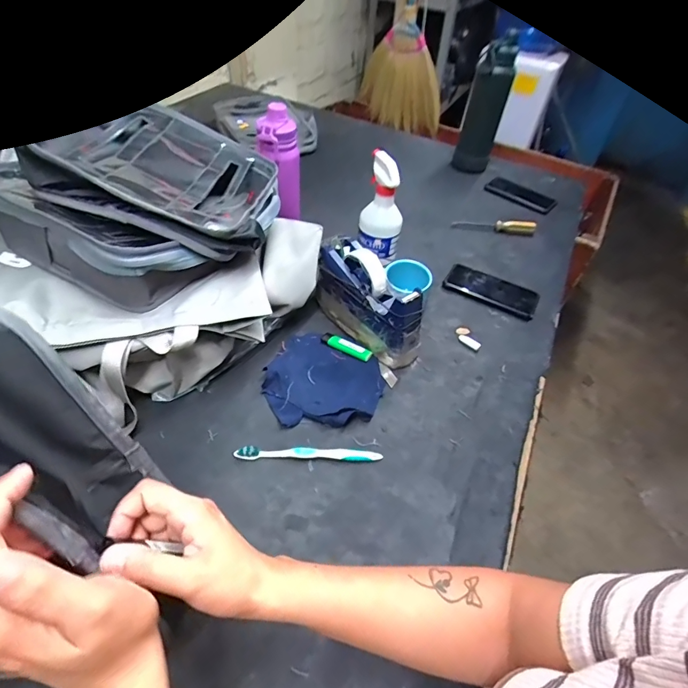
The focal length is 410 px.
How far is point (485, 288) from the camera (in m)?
0.751
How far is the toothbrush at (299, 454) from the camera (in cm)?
50.9
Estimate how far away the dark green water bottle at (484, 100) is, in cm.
103.3
